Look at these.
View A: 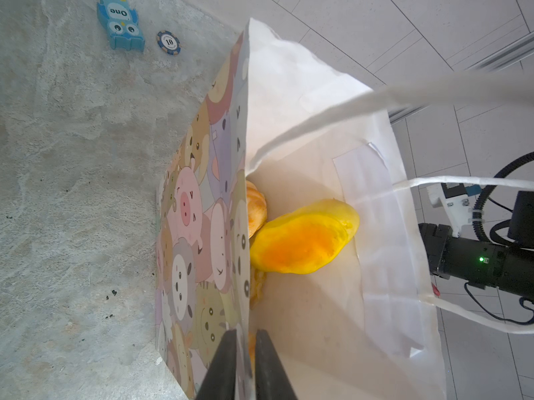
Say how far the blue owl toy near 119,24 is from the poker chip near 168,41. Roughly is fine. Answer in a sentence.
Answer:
The direct distance between the blue owl toy near 119,24 and the poker chip near 168,41 works out to 3 inches.
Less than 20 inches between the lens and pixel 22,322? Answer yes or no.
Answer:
yes
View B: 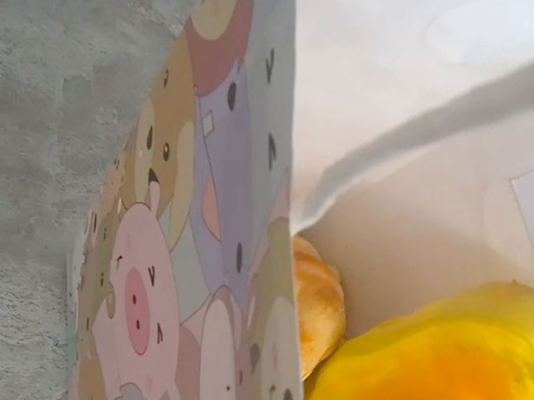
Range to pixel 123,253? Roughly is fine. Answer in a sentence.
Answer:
The distance between the camera and pixel 123,253 comes out to 8 inches.
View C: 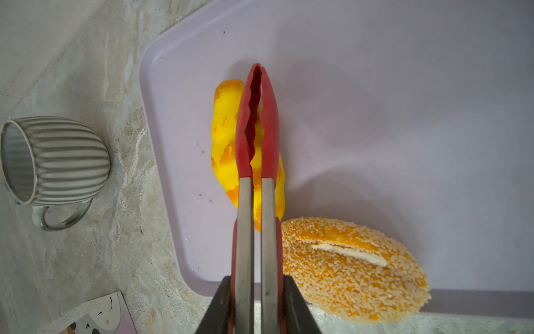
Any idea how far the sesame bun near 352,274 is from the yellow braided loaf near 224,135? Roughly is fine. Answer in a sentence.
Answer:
Measured in 3D, the distance from the sesame bun near 352,274 to the yellow braided loaf near 224,135 is 5 inches.
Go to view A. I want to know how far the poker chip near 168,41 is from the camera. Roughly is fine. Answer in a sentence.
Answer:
The distance between the lens and the poker chip near 168,41 is 15 inches.
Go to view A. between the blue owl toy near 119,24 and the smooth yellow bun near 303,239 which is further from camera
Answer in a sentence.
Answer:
Of the blue owl toy near 119,24 and the smooth yellow bun near 303,239, the more remote from the camera is the blue owl toy.
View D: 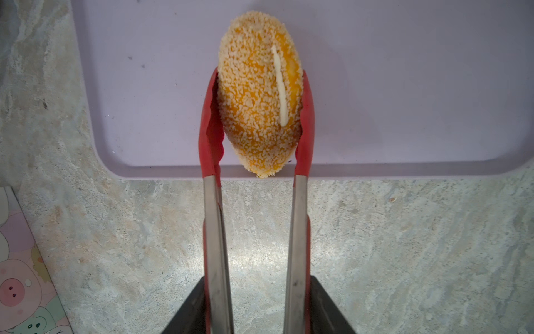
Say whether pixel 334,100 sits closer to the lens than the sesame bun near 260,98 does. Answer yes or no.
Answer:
no
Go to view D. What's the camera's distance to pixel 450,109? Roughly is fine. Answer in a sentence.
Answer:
Measured from the camera, pixel 450,109 is 6 inches away.
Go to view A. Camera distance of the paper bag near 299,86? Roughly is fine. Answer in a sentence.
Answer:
Looking through the camera, the paper bag near 299,86 is about 6 inches away.
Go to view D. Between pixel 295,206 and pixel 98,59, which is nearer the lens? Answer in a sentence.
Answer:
Of pixel 98,59 and pixel 295,206, the shallower in depth is pixel 295,206.
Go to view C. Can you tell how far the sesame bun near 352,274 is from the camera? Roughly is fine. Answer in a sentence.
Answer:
The depth at the sesame bun near 352,274 is 5 inches.
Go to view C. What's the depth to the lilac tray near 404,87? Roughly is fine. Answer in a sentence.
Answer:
By my estimate, the lilac tray near 404,87 is 5 inches from the camera.
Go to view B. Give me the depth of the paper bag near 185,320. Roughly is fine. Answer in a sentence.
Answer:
The camera sees the paper bag near 185,320 at a depth of 6 inches.
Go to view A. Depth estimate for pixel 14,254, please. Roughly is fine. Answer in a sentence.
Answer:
Pixel 14,254 lies at roughly 8 inches from the camera.
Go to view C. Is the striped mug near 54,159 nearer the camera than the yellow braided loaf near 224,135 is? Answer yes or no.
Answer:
no
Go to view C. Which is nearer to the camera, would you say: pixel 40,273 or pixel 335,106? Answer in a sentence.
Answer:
Between pixel 40,273 and pixel 335,106, the one closer to the camera is pixel 335,106.
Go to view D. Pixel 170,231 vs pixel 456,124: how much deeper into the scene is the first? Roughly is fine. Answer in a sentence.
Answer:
The additional distance from the camera to pixel 170,231, beyond pixel 456,124, is 2 inches.
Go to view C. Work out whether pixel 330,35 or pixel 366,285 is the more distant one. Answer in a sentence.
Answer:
In terms of distance to the camera, between pixel 330,35 and pixel 366,285 the larger belongs to pixel 330,35.
